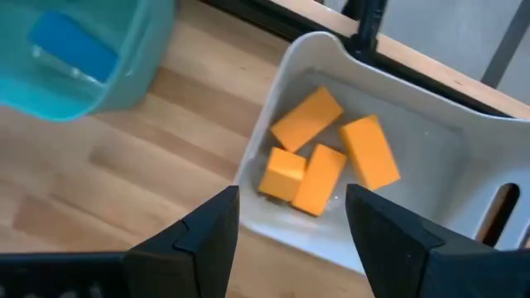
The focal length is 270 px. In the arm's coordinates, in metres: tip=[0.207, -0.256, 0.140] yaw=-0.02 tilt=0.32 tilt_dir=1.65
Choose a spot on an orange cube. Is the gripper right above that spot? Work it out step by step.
Orange cube: pixel (282, 178)
Where the gripper would land: (287, 166)
Error right in the picture ≈ -0.004 m
Error up in the picture ≈ -0.009 m
Picture right, in the arm's axes = (cos(yaw), sin(yaw)) = (cos(-0.02), sin(-0.02)) = (1.000, -0.020)
Picture up, in the arm's axes = (-sin(yaw), cos(yaw)) = (0.020, 1.000)
Move = error right × picture right + error up × picture up = -0.004 × (1.000, -0.020) + (-0.009) × (0.020, 1.000) = (-0.004, -0.009) m
Goal = tip + move = (0.207, -0.256) + (-0.004, -0.009) = (0.203, -0.265) m
Distance to move = √((-0.004)² + (-0.009)²) = 0.010 m
Lined up (within 0.02 m)? 0.010 < 0.02, so yes
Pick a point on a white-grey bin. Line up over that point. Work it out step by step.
White-grey bin: pixel (460, 148)
Where the gripper would land: (287, 166)
Error right in the picture ≈ 0.168 m
Error up in the picture ≈ 0.014 m
Picture right, in the arm's axes = (cos(yaw), sin(yaw)) = (cos(-0.02), sin(-0.02)) = (1.000, -0.020)
Picture up, in the arm's axes = (-sin(yaw), cos(yaw)) = (0.020, 1.000)
Move = error right × picture right + error up × picture up = 0.168 × (1.000, -0.020) + 0.014 × (0.020, 1.000) = (0.168, 0.011) m
Goal = tip + move = (0.207, -0.256) + (0.168, 0.011) = (0.375, -0.245) m
Distance to move = √(0.168² + 0.011²) = 0.168 m
Lined up before moving (within 0.02 m)? 0.168 ≥ 0.02, so no
